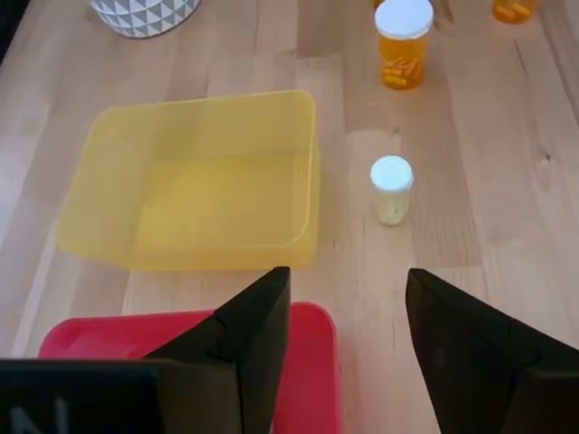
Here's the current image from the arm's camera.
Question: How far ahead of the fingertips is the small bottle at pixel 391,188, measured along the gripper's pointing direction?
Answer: 14.9cm

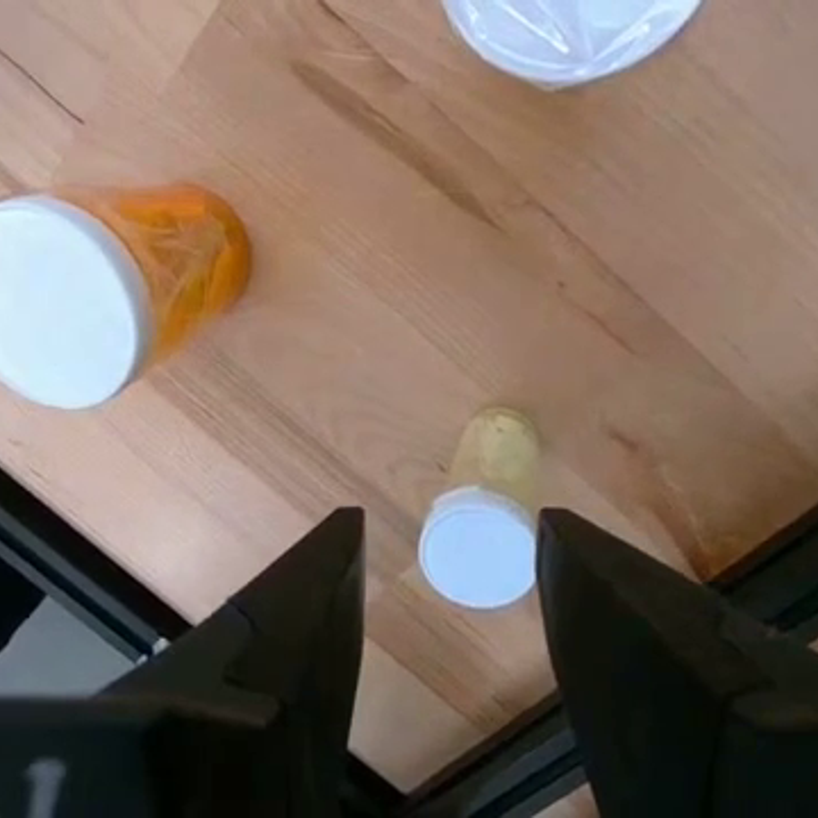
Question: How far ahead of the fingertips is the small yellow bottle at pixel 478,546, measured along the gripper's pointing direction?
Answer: 3.8cm

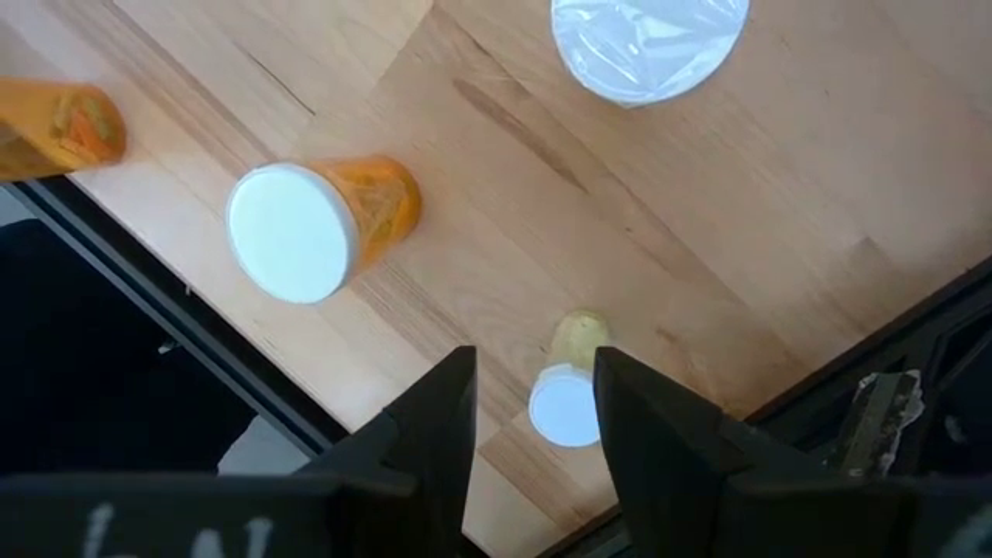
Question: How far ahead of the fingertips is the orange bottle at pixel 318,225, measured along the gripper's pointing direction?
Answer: 4.9cm

